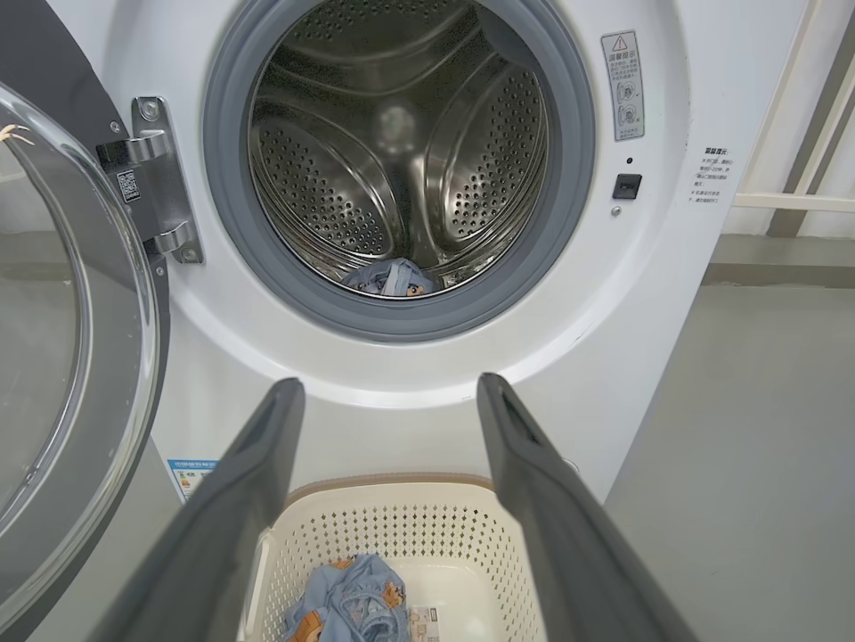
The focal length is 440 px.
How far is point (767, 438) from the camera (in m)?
0.701
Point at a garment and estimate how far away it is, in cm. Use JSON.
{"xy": [351, 609], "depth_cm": 43.7}
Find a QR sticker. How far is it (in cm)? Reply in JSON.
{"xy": [129, 181], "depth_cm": 29.9}
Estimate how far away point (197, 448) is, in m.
0.481
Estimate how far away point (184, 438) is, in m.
0.473
